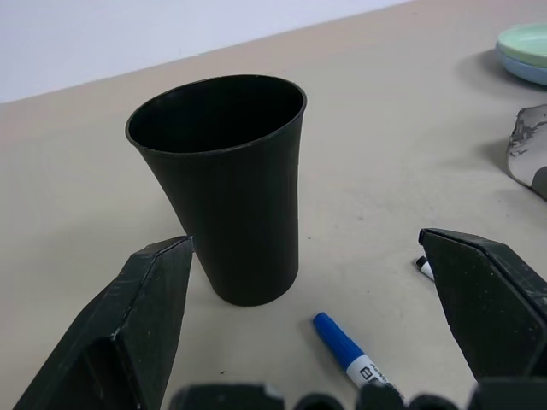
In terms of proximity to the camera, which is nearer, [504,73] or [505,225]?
[505,225]

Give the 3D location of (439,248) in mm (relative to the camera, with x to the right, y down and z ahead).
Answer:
(47, 12, 95)

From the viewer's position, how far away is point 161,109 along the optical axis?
0.167 m

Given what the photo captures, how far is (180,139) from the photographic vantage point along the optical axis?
0.181m

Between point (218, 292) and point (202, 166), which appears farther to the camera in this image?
point (218, 292)

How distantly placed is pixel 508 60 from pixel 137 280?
17.84 inches

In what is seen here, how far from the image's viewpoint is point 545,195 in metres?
0.232

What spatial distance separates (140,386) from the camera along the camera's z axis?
2.51 inches

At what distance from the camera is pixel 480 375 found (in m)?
0.077

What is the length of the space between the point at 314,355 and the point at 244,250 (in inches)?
2.60

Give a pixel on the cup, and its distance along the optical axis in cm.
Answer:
[224,180], 13.4 cm

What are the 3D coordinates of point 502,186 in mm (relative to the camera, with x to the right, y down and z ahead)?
(172, -16, 251)

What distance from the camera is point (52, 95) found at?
520 mm

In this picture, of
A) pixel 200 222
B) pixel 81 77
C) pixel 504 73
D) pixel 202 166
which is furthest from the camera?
pixel 81 77

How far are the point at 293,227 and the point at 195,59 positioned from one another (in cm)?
49.6

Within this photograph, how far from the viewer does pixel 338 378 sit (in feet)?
0.537

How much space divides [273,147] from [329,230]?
12.1 cm

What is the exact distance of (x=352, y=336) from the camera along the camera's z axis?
0.178 m
